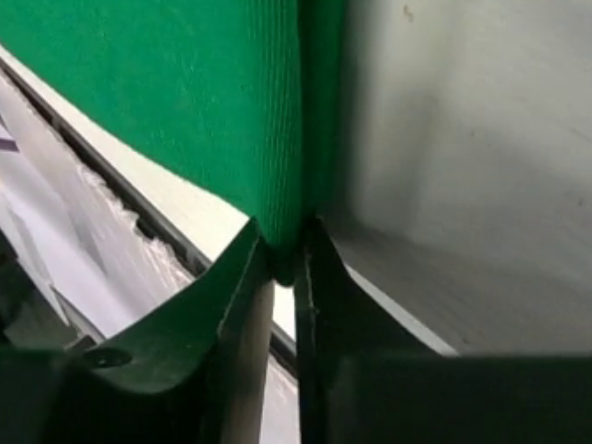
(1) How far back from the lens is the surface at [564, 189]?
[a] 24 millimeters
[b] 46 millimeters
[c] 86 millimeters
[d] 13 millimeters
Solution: [c] 86 millimeters
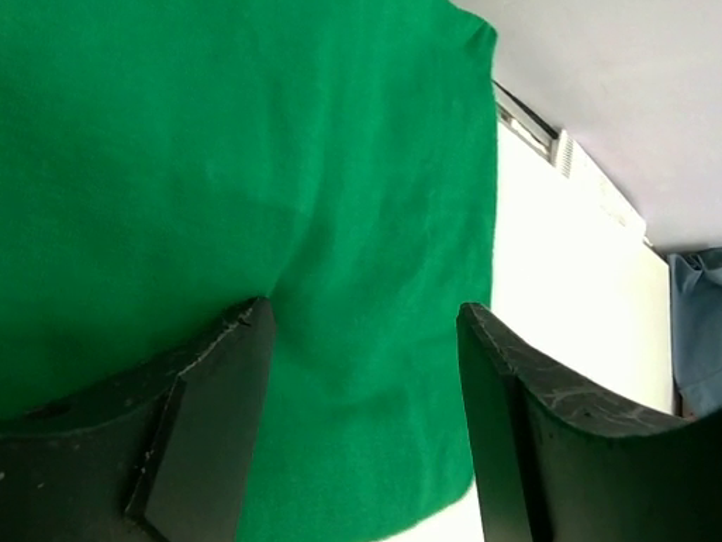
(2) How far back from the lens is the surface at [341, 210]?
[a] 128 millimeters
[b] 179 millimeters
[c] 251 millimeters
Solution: [b] 179 millimeters
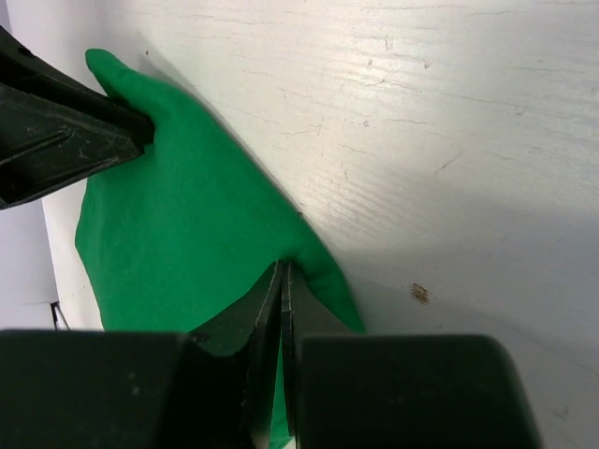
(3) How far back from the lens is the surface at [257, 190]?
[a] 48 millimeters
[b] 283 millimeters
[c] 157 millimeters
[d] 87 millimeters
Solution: [c] 157 millimeters
